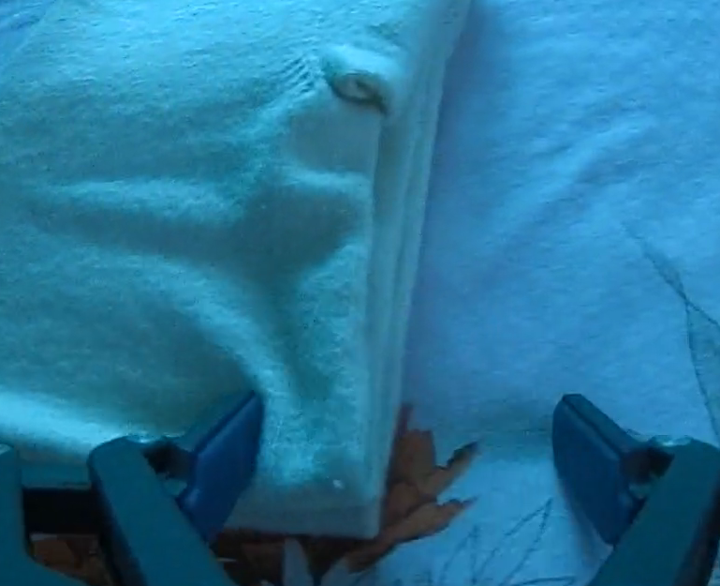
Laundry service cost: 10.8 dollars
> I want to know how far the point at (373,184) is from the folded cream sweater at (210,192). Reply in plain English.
4.5cm
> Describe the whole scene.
A pale, soft piece of fabric lies folded in layers on the left, on top of a light cloth surface with a printed pattern of orange-brown leaf shapes and thin dark lines. Two gripper jaws reach in from the bottom, spread apart around the fabric's lower right edge. The whole picture has a strong blue-green tint.
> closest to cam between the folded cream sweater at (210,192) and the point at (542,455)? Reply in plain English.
Pretty sure it's the point at (542,455).
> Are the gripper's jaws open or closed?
Open
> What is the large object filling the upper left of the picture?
A pale folded piece of fabric
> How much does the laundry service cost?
The laundry service costs 10.8 dollars.
